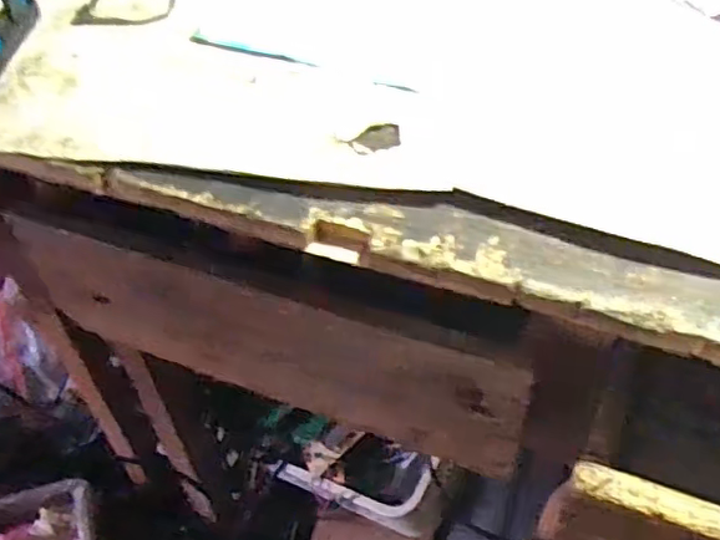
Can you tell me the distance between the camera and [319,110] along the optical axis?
0.471 metres

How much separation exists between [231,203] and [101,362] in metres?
0.522

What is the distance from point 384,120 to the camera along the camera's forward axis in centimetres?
46.1

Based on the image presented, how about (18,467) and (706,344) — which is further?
(18,467)

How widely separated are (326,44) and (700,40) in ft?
0.854

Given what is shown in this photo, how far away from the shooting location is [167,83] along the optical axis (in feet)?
1.662

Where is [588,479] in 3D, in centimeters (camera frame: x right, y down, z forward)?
(11.8, 10.8, 37.4)

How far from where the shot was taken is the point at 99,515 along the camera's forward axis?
94.5cm

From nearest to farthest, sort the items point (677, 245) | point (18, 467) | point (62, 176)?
point (677, 245), point (62, 176), point (18, 467)

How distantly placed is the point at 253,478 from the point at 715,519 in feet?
2.234

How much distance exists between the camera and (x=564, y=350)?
45.6cm

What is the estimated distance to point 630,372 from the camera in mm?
471

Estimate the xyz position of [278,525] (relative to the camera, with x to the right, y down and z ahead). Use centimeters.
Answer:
(-11.0, 34.4, 96.6)

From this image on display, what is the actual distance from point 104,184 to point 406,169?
190 millimetres

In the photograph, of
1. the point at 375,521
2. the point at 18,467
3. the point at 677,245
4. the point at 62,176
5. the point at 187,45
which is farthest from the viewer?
the point at 18,467

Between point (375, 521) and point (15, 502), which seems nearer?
point (375, 521)

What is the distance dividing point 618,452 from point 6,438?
1.006 m

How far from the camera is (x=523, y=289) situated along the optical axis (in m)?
0.367

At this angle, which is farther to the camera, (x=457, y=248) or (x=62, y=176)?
(x=62, y=176)

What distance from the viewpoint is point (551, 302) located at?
1.194 feet

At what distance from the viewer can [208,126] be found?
18.25 inches

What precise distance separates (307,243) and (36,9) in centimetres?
34.8

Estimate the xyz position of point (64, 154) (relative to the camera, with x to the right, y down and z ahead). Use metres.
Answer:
(-0.187, -0.073, 0.457)
